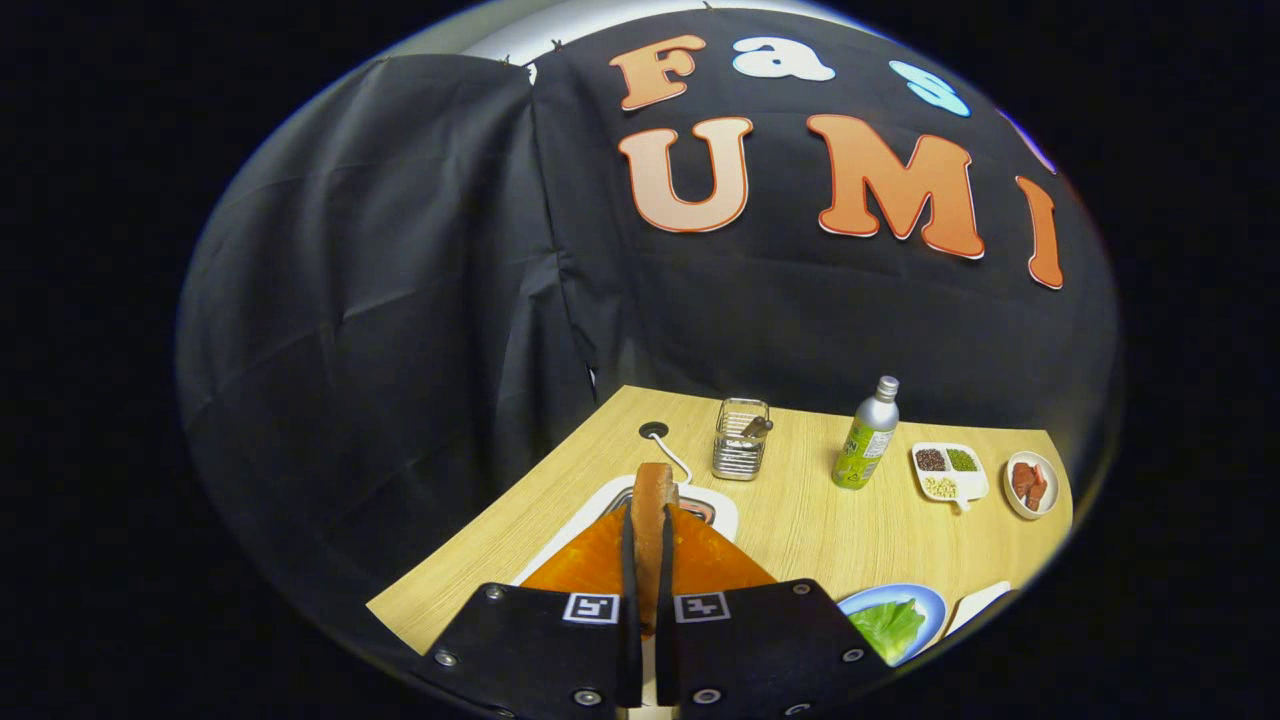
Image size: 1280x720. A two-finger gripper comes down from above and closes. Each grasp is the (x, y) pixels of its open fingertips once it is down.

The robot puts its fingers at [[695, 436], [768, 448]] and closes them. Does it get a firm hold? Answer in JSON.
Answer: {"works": false, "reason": "misses"}

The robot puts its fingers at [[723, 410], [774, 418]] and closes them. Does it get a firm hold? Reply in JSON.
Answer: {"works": false, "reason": "off_balance"}

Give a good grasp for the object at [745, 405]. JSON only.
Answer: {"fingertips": [[713, 432], [769, 432]]}

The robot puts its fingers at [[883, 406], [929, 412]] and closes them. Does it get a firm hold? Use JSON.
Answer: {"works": false, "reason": "slips"}

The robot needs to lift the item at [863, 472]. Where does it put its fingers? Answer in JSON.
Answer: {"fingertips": [[860, 397], [907, 403]]}

